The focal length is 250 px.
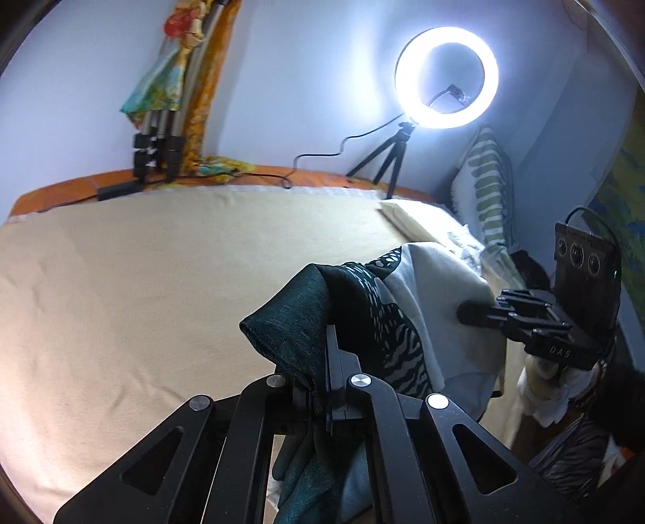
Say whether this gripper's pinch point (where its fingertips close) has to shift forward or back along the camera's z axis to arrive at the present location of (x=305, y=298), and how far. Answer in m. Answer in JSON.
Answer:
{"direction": "back", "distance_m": 0.024}

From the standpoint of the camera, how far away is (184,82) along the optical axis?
20.1 cm

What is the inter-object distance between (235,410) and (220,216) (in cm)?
26.0

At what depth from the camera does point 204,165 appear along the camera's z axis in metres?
0.327

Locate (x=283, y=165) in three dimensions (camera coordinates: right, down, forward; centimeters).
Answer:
(-7.1, -20.8, 45.7)

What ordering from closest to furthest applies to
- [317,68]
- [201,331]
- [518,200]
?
[201,331] < [317,68] < [518,200]

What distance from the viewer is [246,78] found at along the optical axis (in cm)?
28.0

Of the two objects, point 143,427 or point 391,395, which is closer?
point 391,395

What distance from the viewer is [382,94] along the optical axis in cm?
40.7

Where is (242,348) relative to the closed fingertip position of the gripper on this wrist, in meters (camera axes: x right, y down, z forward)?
(-0.062, 0.028, 0.055)

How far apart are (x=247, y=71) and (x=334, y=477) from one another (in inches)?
17.71

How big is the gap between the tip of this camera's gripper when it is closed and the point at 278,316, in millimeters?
46

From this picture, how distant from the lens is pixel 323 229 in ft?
1.144

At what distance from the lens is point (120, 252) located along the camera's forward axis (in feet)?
0.611

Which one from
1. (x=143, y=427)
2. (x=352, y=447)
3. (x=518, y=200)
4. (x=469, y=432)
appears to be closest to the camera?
(x=469, y=432)

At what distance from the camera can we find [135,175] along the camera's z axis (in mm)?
255

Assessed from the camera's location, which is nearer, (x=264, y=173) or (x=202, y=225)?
(x=202, y=225)

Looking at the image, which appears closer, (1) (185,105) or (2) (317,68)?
(1) (185,105)

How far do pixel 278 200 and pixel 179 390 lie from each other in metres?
0.291

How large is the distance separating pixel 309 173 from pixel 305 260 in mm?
268

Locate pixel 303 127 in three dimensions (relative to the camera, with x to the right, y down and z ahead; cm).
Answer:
(-2.9, -26.7, 40.7)

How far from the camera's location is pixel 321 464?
0.084 metres

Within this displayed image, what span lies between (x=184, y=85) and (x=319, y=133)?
28.6 centimetres

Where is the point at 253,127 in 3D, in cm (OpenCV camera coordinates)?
(-11.1, -24.3, 36.1)

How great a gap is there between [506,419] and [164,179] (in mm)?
602

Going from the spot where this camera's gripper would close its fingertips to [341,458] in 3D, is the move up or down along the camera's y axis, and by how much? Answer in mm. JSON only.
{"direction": "down", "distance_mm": 45}

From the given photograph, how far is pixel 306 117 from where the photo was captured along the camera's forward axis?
0.392 meters
